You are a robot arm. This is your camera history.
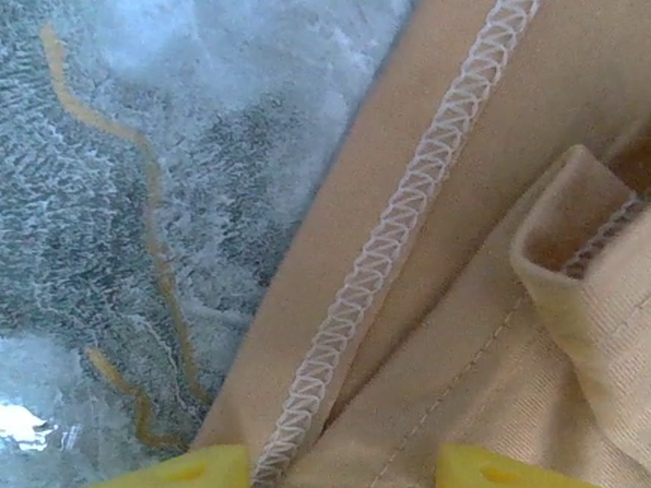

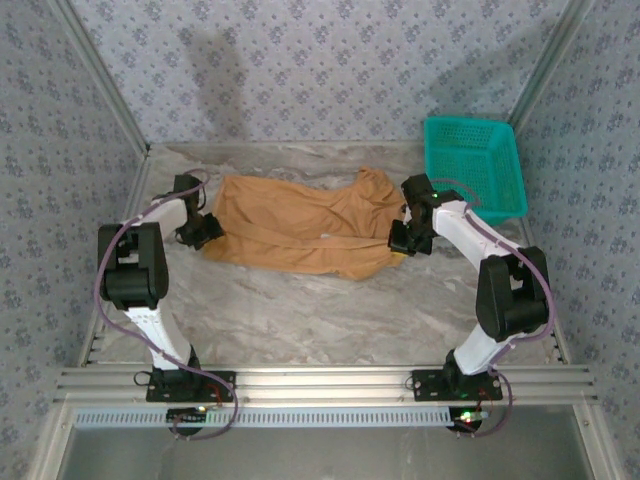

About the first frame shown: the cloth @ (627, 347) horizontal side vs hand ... right
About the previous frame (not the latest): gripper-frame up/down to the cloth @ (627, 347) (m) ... up by 0.027
